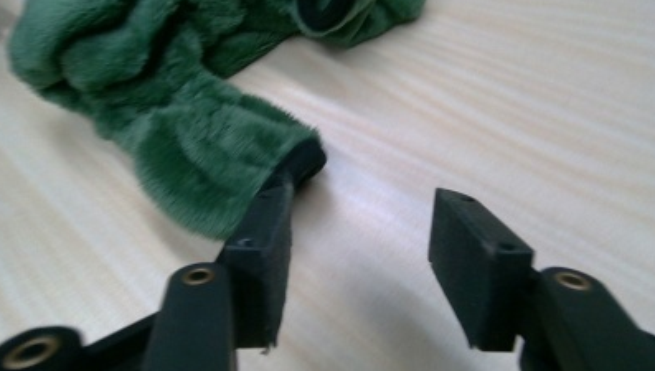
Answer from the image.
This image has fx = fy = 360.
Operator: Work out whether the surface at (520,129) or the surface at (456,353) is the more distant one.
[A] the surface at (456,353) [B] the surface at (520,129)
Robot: B
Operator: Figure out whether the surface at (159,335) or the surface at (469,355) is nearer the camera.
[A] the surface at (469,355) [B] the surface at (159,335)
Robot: B
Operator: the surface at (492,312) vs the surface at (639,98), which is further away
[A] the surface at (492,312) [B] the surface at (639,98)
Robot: B
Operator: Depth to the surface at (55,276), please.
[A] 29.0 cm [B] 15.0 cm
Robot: B
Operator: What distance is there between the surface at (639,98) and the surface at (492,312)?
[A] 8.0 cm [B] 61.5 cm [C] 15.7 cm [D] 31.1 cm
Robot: C
